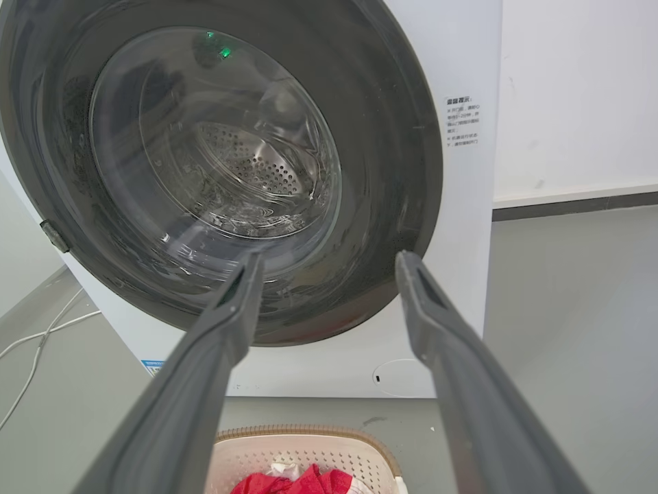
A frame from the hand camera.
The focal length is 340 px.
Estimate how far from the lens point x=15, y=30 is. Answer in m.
0.310 metres
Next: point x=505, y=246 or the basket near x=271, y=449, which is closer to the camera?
The basket near x=271, y=449
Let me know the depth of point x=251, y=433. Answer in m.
0.487 metres
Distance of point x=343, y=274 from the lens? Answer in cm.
42.3 centimetres
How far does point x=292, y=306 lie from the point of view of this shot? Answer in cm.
46.5 centimetres
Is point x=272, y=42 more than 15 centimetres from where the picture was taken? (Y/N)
Y
